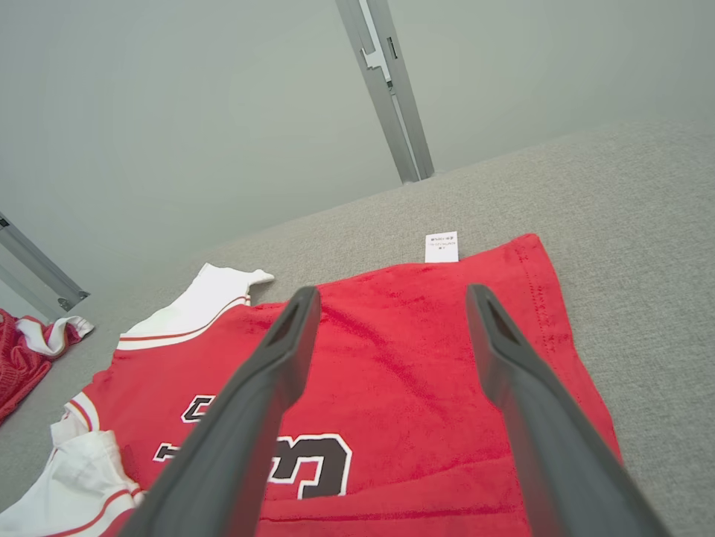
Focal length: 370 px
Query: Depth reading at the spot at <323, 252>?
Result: Estimated at 40.8 cm.
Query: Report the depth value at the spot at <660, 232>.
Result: Maybe 24.9 cm.
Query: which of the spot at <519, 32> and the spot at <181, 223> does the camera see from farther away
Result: It would be the spot at <181, 223>.
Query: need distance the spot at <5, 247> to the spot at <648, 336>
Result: Estimated: 125.8 cm.
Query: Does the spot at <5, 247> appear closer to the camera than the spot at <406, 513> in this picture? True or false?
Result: False
